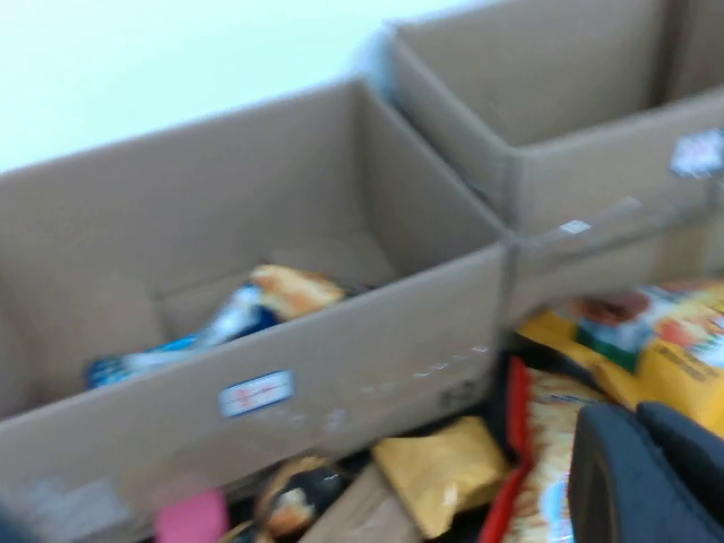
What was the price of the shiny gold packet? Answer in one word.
Unknown
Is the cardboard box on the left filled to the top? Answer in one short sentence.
No, it has only a few items at the bottom.
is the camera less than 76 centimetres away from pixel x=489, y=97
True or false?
True
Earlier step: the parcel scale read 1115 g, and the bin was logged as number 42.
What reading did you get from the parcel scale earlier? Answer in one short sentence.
The parcel scale read 1115 g.
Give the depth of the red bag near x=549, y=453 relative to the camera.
38.4 centimetres, roughly.
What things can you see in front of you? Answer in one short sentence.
I see two open cardboard boxes, several colourful snack packets, a pink item and part of a dark gripper.
